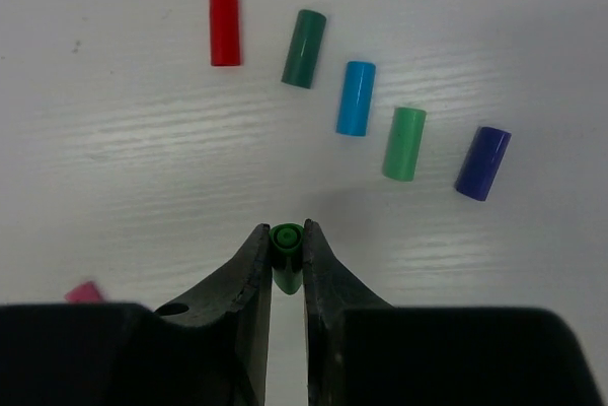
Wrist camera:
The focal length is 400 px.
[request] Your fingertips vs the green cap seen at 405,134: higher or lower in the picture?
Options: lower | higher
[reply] lower
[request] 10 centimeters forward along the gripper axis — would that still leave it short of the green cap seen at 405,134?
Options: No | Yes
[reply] No
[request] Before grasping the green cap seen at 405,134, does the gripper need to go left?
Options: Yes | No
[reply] No
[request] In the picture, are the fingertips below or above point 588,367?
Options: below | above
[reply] above
